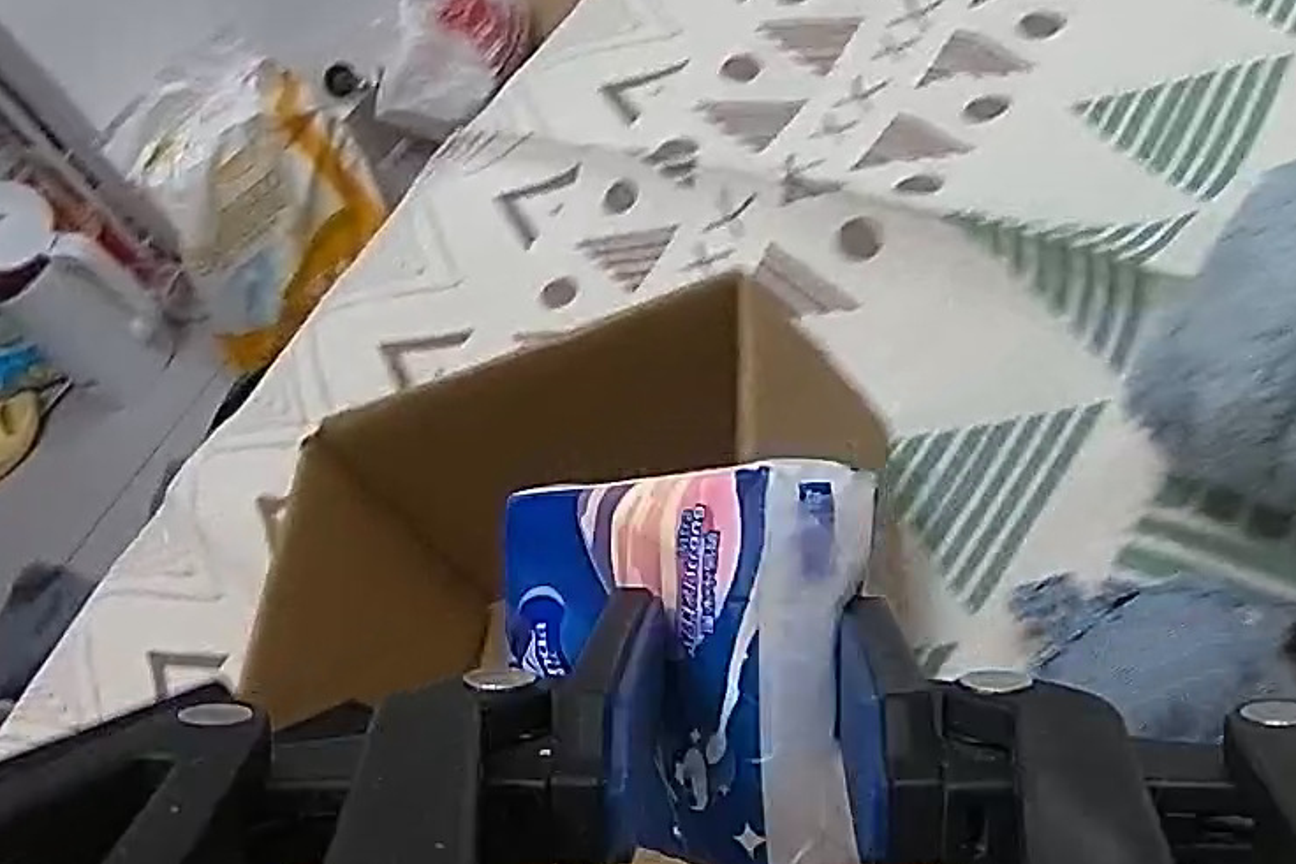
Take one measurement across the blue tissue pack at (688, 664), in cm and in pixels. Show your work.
Real size ≈ 4.2 cm
Endpoints: (688, 474), (688, 861)
Apparent size = 861 - 474 = 387 px
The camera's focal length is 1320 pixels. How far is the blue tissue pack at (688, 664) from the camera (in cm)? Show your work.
Depth = focal length * real size / apparent size = 1320 * 4.2 / 387 = 14.3 cm
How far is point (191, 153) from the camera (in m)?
1.261
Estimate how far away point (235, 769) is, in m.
0.081
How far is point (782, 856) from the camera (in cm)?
12.1
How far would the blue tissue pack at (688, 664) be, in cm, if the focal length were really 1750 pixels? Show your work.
Depth = focal length * real size / apparent size = 1750 * 4.2 / 387 = 19.0 cm
